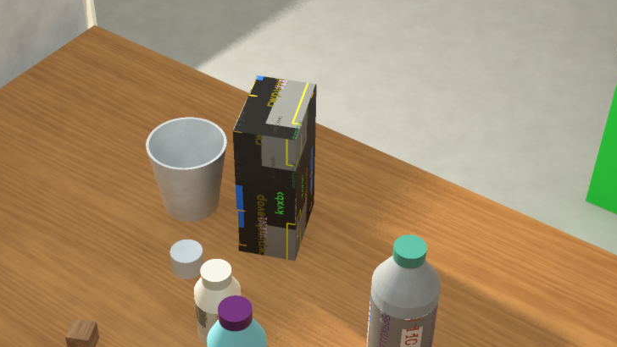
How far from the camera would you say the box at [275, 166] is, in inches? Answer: 40.9 inches
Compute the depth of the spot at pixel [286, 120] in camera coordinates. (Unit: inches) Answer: 40.6 inches
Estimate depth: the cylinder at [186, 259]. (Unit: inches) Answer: 43.0 inches
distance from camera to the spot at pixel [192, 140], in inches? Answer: 46.4 inches
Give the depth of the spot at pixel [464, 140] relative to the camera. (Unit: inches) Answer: 103.6 inches
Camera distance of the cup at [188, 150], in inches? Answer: 46.7 inches
